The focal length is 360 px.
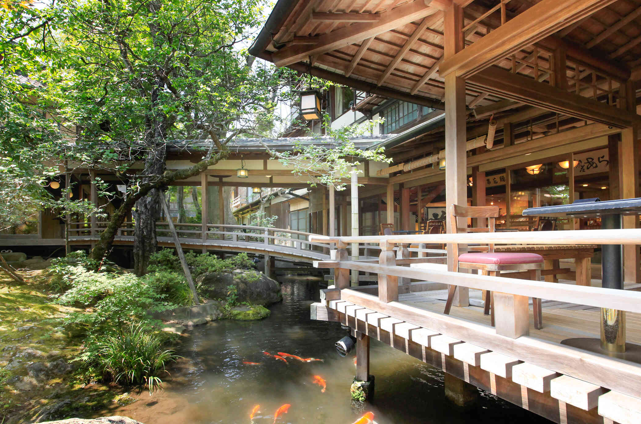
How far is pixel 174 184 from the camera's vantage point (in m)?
11.4

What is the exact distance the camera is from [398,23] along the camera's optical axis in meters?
4.17

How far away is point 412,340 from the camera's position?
3128 millimetres

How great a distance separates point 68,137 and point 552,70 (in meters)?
9.41

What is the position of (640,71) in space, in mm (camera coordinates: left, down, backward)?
(-4686, -2035, -5301)

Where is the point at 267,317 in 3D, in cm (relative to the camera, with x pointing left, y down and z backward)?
(139, 281, -936)

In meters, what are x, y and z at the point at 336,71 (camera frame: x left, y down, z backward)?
(-0.26, -2.10, -5.58)

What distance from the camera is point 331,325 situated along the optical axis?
28.4 feet

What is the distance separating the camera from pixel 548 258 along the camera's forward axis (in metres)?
3.21

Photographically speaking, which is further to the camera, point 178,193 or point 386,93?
point 178,193

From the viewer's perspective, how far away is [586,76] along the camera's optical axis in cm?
595

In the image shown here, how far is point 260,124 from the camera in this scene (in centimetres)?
1009

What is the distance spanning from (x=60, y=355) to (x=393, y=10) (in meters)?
6.68

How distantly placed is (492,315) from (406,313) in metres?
0.90

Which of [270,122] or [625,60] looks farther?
[270,122]

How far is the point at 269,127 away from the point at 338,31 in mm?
6158

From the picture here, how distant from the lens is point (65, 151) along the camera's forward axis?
8.33 meters

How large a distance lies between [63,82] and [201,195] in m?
5.13

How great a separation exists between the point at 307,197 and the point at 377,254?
20.7 ft

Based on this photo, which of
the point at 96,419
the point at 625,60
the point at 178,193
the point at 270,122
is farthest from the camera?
the point at 178,193

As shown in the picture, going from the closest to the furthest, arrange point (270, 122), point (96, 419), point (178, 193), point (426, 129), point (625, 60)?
1. point (96, 419)
2. point (625, 60)
3. point (426, 129)
4. point (270, 122)
5. point (178, 193)

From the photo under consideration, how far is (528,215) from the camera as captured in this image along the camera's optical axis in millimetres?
2526

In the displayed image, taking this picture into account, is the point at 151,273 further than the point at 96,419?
Yes
